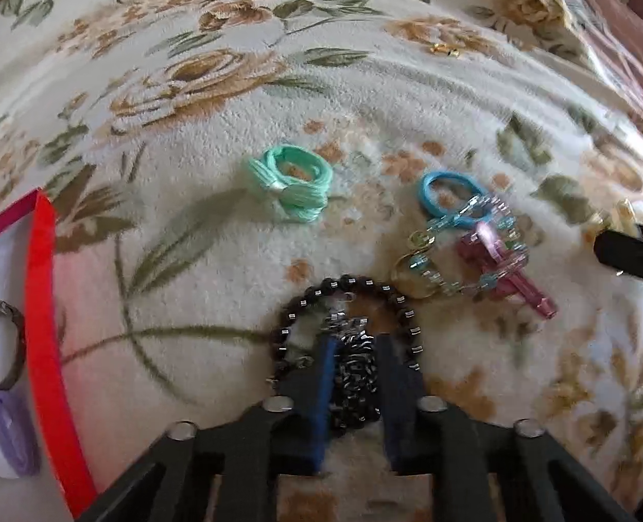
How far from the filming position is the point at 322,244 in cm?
15.6

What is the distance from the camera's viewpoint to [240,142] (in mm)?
188

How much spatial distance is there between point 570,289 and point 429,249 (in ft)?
0.281

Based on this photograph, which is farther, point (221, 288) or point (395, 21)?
point (395, 21)

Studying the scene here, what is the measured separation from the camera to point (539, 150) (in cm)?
18.7

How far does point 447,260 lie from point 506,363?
0.190 feet

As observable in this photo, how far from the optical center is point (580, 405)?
10.3 centimetres

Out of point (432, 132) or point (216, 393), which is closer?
point (216, 393)

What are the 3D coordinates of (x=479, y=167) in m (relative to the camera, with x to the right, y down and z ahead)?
(0.097, -0.059, 0.177)

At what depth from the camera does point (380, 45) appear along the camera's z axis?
257 millimetres

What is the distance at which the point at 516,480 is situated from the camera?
0.049 m

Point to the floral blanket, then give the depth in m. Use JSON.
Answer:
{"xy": [194, 247], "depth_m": 0.156}

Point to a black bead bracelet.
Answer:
(349, 319)

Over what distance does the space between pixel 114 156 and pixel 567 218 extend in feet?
1.031

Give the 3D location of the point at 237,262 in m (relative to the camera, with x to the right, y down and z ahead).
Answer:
(-0.041, 0.000, 0.151)

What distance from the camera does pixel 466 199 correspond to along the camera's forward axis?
0.540 ft

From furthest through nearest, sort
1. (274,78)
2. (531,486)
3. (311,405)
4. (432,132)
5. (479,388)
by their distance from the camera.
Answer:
1. (274,78)
2. (432,132)
3. (479,388)
4. (311,405)
5. (531,486)

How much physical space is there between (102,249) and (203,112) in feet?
0.388

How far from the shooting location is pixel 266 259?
0.498 feet
